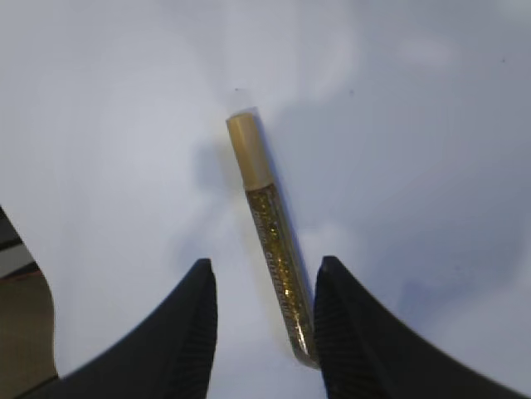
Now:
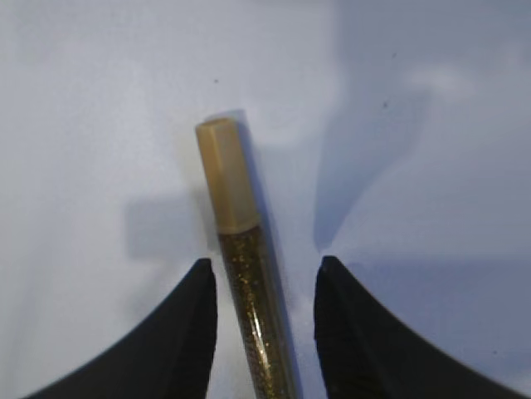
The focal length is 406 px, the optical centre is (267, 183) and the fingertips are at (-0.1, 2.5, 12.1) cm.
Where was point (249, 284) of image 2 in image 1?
[270, 224]
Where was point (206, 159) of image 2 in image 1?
[234, 141]
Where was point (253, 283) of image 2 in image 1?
[273, 223]
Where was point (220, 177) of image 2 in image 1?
[244, 153]
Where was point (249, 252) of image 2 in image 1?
[268, 202]
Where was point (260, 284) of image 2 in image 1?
[278, 224]
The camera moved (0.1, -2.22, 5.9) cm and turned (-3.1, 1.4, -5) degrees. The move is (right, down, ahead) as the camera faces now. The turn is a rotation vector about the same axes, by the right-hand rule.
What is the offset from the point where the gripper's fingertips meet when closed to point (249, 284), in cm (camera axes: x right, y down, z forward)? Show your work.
In image 1: (270, 224)
Lens distortion: small
Without the rotation = (270, 224) rotated by (3.1, -1.4, 5) degrees = (257, 202)
Shift in y = 202 - 284 = -82 px
Pixels from centre = 202 - 183 = 19 px
Depth = (focal length · move down - pixels from centre · move ahead) / shift = (406 · (-2.22) - 19 · 5.9) / (-82) = (-901.32 - 112.1) / (-82) = -1013.42 / (-82) = 12.4 cm
Right of the camera = (x - centre x) · depth / focal length = (249 - 267) · 12.4 / 406 = -0.5 cm
Down from the camera = (y - centre y) · depth / focal length = (284 - 183) · 12.4 / 406 = 3.1 cm
Offset = (right, down, depth) - fingertips = (-0.5, 3.1, 12.4) - (-0.1, 2.5, 12.1) = (-0.4, 0.6, 0.3) cm
Between the fingers? yes
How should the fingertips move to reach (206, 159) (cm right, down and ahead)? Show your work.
In image 1: (234, 141)
Lens distortion: small
Without the rotation = (234, 141) rotated by (3.1, -1.4, 5) degrees = (229, 115)
Shift in y = 115 - 159 = -44 px
Pixels from centre = 115 - 183 = -68 px
Depth = (focal length · move down - pixels from centre · move ahead) / shift = (406 · (-2.22) - (-68) · 5.9) / (-44) = (-901.32 - (-401.2)) / (-44) = -500.12 / (-44) = 11.4 cm
Right of the camera = (x - centre x) · depth / focal length = (206 - 267) · 11.4 / 406 = -1.7 cm
Down from the camera = (y - centre y) · depth / focal length = (159 - 183) · 11.4 / 406 = -0.7 cm
Offset = (right, down, depth) - fingertips = (-1.7, -0.7, 11.4) - (-0.1, 2.5, 12.1) = (-1.6, -3.2, -0.7) cm
Between the fingers? no
